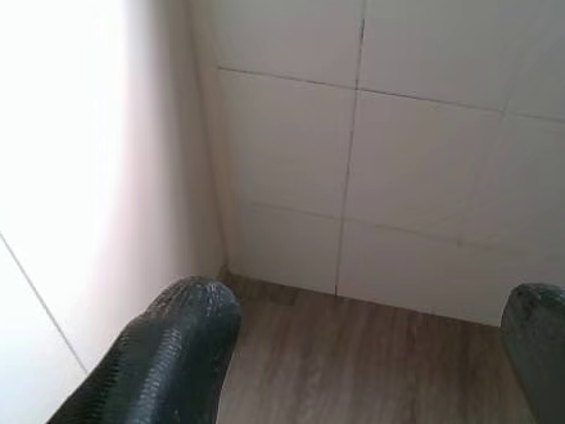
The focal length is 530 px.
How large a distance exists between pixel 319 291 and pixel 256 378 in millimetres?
231

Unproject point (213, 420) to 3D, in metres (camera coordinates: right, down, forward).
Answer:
(-0.012, 0.036, 0.088)

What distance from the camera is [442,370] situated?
857mm

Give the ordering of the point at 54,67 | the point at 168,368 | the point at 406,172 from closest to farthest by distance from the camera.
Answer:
the point at 168,368 < the point at 54,67 < the point at 406,172

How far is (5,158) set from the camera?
426mm

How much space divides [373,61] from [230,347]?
61.6cm

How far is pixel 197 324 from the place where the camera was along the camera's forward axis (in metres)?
0.083

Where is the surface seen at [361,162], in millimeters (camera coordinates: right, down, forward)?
(120, -74, 783)

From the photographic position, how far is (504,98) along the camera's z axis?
0.643 meters

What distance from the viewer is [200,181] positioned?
2.707ft

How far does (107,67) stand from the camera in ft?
1.746

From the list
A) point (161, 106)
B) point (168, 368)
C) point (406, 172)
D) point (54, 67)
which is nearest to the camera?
point (168, 368)

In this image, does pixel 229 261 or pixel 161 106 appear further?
pixel 229 261

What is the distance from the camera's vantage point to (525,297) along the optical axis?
3.53 inches

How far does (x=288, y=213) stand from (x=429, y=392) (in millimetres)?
384

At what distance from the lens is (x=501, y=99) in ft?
2.119

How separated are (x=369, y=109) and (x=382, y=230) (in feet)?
0.783

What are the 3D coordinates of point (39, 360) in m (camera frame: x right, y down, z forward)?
(-0.226, 0.139, 0.502)

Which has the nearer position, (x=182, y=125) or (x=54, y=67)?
(x=54, y=67)

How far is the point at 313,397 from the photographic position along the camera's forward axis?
0.825 m

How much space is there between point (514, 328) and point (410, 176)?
0.703 meters

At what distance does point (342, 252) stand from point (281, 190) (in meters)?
0.170

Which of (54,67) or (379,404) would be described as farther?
(379,404)
